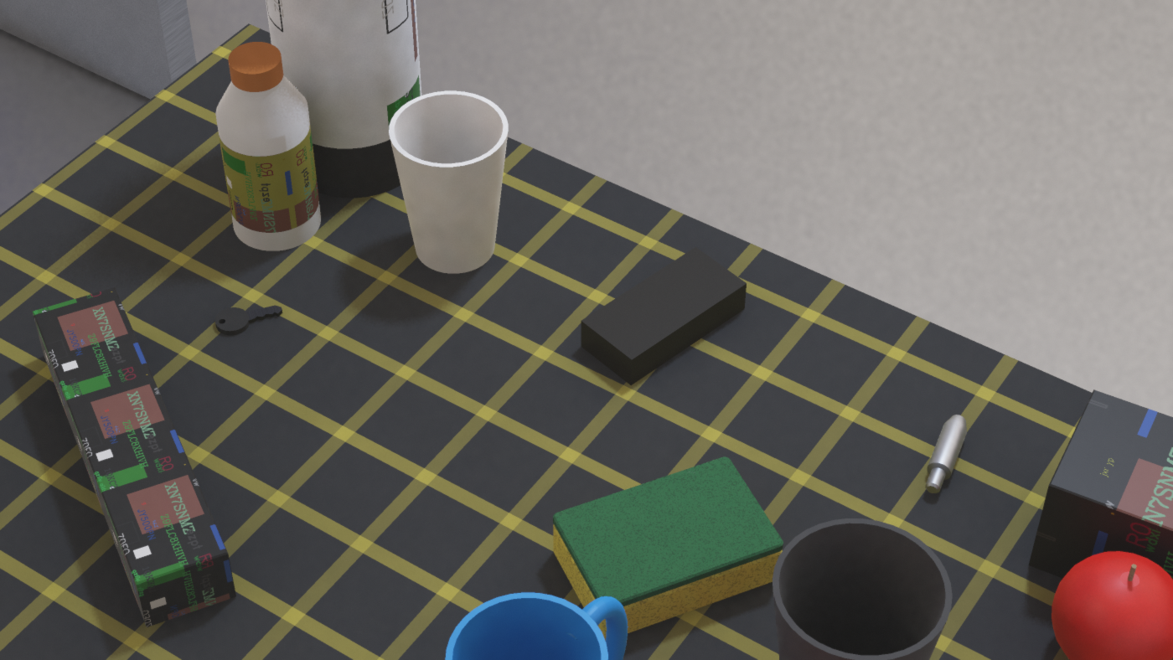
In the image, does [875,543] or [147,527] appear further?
[147,527]

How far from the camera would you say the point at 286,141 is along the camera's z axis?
3.880 ft

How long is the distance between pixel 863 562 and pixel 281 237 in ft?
1.431

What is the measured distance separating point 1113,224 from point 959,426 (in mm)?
1116

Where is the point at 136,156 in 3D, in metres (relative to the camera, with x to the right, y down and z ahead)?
(-0.285, -0.110, 1.299)

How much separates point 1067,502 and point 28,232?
638 mm

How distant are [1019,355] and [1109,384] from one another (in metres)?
0.092

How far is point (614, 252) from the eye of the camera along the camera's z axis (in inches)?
48.72

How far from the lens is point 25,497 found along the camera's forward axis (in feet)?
3.608

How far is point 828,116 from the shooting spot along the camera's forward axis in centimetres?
229.1

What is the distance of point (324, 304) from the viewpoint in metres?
1.205

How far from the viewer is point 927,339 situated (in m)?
1.187

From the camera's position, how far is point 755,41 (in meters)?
2.388

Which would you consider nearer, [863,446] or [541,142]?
[863,446]

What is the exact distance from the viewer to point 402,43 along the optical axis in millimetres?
1212

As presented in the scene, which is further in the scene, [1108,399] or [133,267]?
[133,267]

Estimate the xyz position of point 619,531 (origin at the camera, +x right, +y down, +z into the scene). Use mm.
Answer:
(17, 103, 1046)
